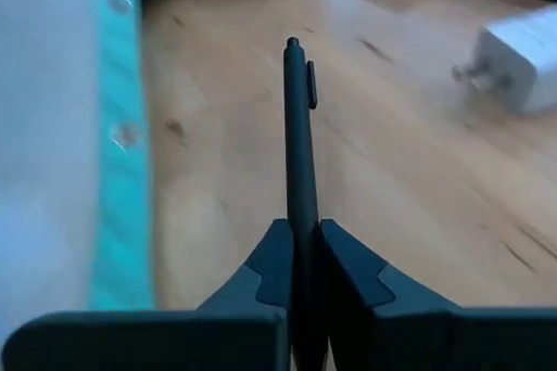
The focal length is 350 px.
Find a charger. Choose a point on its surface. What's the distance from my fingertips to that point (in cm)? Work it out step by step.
Where the fingertips would meet: at (306, 237), depth ≈ 10.9 cm
Charger: at (546, 58), depth ≈ 12.7 cm
Ahead = object depth - fingertip depth = 12.7 - 10.9 = 1.8 cm
Right of the fingertips ≈ 8.9 cm
Down from the fingertips ≈ -6.2 cm
Distance = √(ahead² + right² + down²) = √(1.8² + 8.9² + (-6.2)²) = 11.0 cm
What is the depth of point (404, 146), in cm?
14.5
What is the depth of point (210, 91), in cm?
20.5
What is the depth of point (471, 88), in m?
0.158
